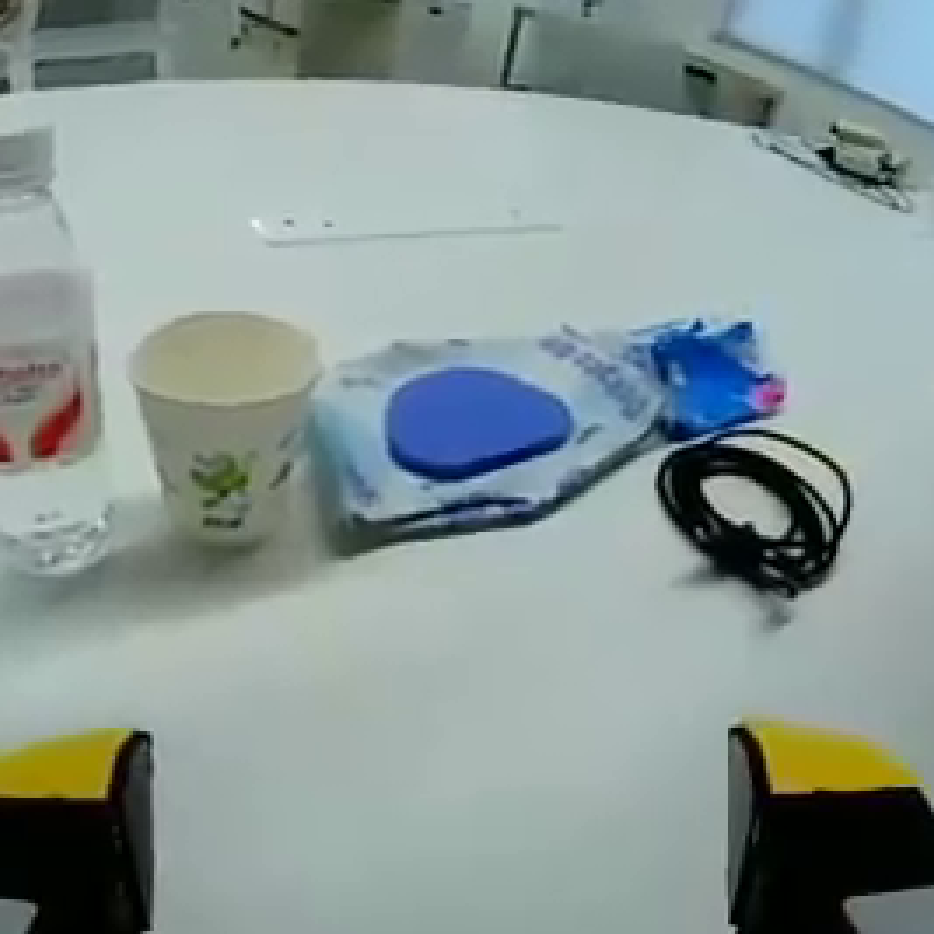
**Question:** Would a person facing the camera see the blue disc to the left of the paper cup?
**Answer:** yes

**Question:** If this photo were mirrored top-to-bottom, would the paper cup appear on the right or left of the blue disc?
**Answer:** left

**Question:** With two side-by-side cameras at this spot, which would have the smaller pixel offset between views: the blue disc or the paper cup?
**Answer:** the blue disc

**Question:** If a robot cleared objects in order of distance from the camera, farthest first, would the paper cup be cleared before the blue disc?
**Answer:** no

